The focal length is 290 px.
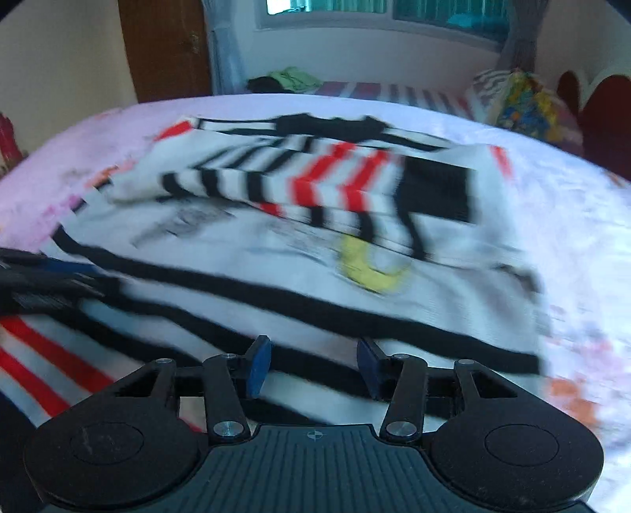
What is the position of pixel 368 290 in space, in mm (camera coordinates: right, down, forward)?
(32, 11, 185)

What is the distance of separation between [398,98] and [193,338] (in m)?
1.545

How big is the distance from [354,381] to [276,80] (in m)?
1.587

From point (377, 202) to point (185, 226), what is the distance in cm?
16.0

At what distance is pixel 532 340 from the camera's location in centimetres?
15.2

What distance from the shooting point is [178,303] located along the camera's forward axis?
0.584ft

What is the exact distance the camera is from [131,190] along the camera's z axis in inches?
9.40

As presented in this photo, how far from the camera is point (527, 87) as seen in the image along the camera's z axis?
2.816 feet

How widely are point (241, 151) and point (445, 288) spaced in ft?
0.736

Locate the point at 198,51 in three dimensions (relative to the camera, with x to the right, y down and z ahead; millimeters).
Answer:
(-814, -1518, 1483)

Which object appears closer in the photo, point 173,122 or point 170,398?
point 170,398

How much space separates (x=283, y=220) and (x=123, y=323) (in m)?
0.144

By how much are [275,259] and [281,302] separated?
36mm

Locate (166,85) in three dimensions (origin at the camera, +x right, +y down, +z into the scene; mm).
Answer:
(-1145, -1426, 1689)

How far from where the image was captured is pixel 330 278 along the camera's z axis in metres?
0.192

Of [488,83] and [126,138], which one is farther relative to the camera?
[488,83]

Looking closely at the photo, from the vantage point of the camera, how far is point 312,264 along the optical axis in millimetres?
199

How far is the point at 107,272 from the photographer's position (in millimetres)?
199

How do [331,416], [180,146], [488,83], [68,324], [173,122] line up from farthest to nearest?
[488,83] → [173,122] → [180,146] → [68,324] → [331,416]

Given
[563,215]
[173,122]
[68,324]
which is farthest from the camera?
[173,122]

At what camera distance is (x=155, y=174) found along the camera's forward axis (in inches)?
9.24

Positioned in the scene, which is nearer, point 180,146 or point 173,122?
point 180,146

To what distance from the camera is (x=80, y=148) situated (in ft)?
1.383
